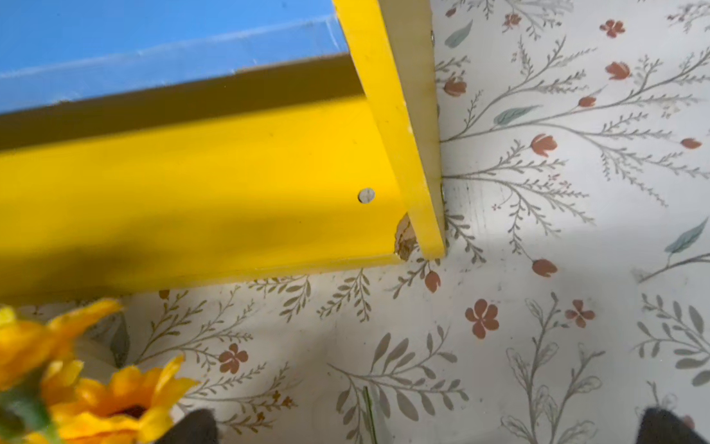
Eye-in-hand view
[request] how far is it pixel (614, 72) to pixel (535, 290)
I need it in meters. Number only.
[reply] 0.149
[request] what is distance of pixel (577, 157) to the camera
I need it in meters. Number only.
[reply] 0.229
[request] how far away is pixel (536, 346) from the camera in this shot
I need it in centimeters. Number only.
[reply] 19.3
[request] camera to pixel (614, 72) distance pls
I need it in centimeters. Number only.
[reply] 24.6
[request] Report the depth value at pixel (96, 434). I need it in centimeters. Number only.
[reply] 11.4
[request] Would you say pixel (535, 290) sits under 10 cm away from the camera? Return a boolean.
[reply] false
